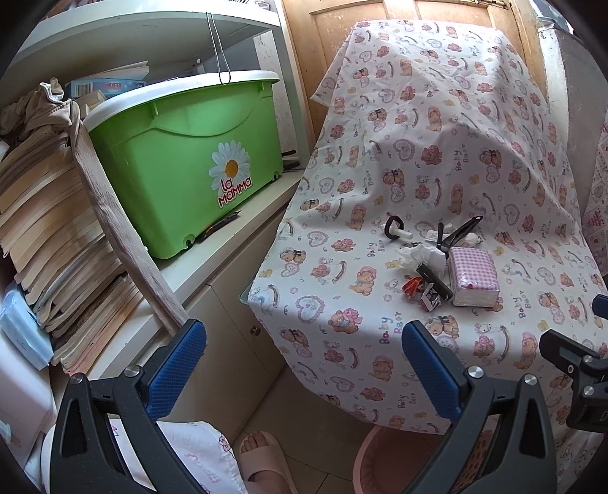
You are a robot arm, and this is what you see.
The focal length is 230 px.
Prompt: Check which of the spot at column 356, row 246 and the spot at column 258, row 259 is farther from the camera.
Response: The spot at column 258, row 259.

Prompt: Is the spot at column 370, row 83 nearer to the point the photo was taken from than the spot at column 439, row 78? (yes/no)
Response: No.

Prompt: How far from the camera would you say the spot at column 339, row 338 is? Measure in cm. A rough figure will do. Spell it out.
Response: Twenty-three centimetres.

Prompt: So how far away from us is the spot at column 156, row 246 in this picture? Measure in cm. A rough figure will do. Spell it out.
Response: Thirty-two centimetres.

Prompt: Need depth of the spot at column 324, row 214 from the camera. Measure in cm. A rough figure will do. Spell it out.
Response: Thirty-six centimetres.

